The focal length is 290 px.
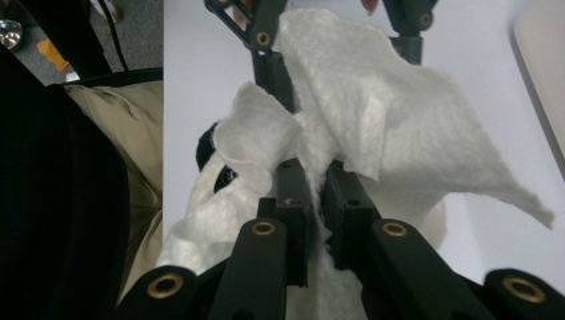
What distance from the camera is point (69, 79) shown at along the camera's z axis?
103.6 cm

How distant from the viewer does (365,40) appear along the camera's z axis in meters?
0.102

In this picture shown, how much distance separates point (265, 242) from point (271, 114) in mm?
56

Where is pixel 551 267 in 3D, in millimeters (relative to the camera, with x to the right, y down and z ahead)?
(195, 78, 210)

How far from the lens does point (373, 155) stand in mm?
100

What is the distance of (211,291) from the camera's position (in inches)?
2.44

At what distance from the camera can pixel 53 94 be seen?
1.071ft

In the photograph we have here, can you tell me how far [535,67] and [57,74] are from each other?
133.5cm

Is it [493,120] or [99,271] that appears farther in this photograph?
[99,271]

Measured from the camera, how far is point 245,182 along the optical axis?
0.106 m

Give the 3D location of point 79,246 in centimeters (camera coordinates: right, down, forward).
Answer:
(-19.5, 8.2, 27.6)

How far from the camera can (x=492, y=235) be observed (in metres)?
0.217

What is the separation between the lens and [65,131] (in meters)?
0.300

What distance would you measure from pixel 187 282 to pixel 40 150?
0.296m

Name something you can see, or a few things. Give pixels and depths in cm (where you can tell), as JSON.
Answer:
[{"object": "white wipe", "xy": [400, 126], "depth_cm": 9.9}, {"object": "panda toy", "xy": [209, 151]}]

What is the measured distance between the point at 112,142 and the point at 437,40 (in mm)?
371

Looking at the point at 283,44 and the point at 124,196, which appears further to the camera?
the point at 124,196

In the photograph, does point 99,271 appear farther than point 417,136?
Yes
